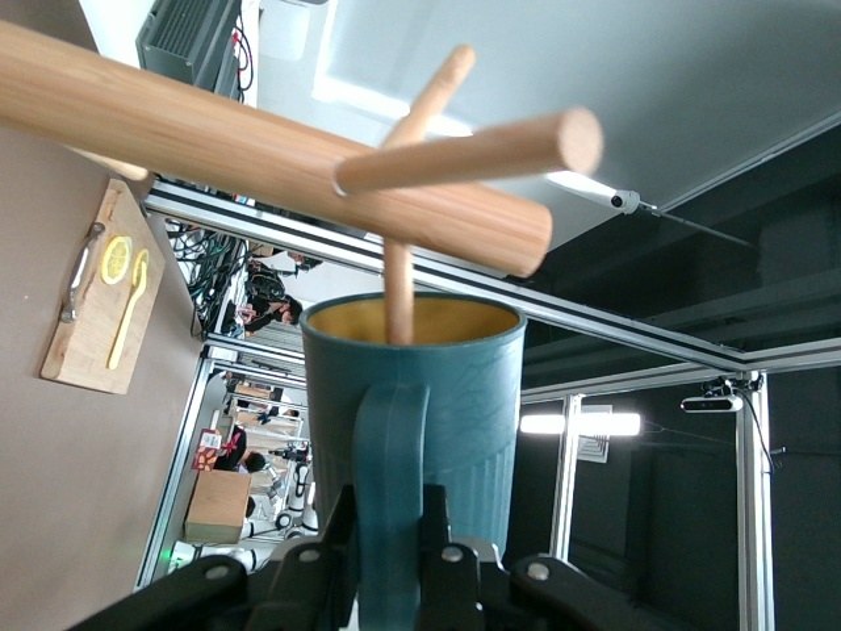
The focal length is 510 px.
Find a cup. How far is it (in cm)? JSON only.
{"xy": [404, 417], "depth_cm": 13.4}
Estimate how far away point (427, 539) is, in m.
0.13
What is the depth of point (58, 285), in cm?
52.9
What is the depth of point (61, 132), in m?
0.12
